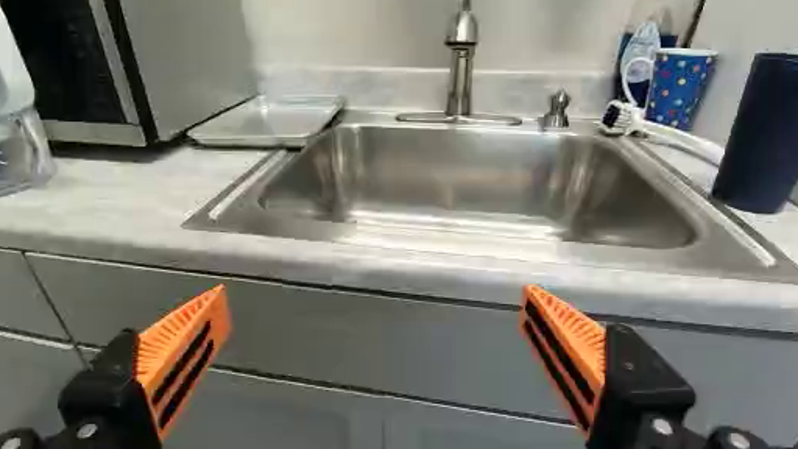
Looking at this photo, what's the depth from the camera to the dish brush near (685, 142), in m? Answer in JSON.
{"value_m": 0.596}
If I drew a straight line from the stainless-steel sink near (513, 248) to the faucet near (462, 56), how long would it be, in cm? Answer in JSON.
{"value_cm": 48.1}
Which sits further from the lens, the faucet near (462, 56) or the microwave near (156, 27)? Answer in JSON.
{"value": "faucet"}
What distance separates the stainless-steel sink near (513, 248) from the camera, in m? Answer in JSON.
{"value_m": 0.376}
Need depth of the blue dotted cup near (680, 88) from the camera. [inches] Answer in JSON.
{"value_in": 24.4}
